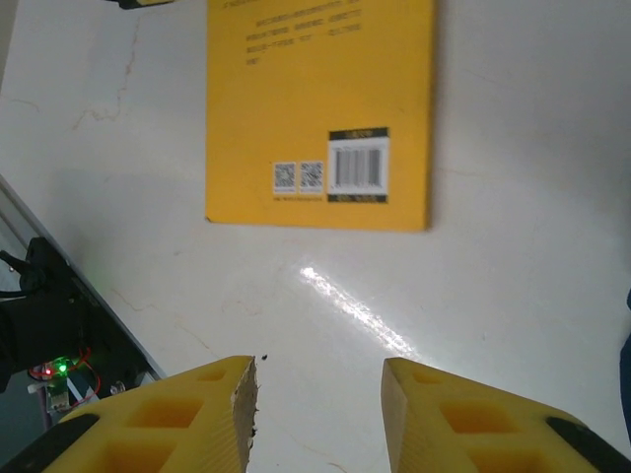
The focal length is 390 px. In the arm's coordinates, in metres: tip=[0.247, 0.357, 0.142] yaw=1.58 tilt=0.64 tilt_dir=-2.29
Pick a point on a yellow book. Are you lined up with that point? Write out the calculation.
Yellow book: at (320, 83)
Spot straight below the gripper: (434, 289)
Gap right in the image ≈ -0.063 m
Gap up in the image ≈ 0.115 m
Image right, in the arm's axes = (cos(yaw), sin(yaw)) = (cos(1.58), sin(1.58)) = (-0.009, 1.000)
Image up, in the arm's axes = (-sin(yaw), cos(yaw)) = (-1.000, -0.009)
Move = gap right × image right + gap up × image up = -0.063 × (-0.009, 1.000) + 0.115 × (-1.000, -0.009) = (-0.114, -0.064) m
Goal = tip + move = (0.247, 0.357) + (-0.114, -0.064) = (0.133, 0.293) m
Distance to move = √((-0.114)² + (-0.064)²) = 0.131 m
Lined up (within 0.02 m)? 0.131 ≥ 0.02, so no
